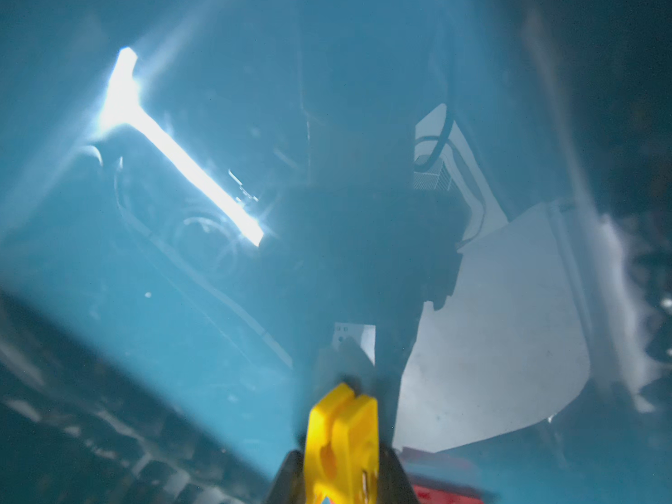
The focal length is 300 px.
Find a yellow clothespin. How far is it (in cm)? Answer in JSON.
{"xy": [340, 464], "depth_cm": 7.7}
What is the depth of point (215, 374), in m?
0.08
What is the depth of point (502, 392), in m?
0.08
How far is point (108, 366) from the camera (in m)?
0.09
